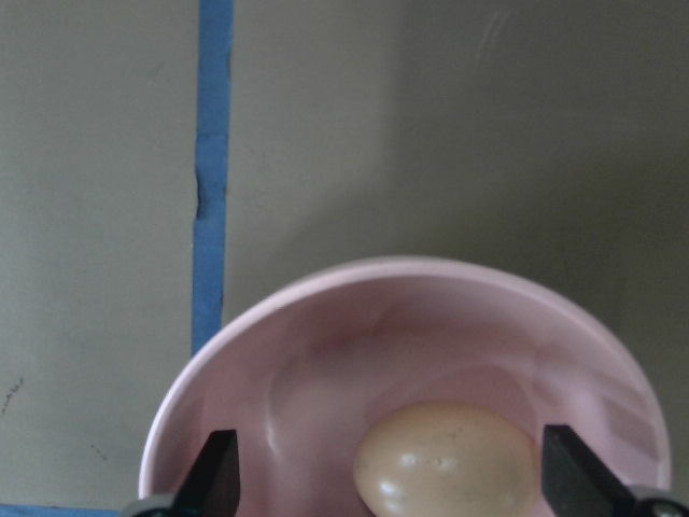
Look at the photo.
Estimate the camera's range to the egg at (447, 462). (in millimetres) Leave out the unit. 148
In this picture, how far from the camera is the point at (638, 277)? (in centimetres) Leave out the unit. 17.1
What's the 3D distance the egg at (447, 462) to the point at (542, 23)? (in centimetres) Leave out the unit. 13.5
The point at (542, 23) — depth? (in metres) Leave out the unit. 0.150
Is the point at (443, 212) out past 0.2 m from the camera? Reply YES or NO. NO
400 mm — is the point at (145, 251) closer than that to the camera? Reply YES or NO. YES
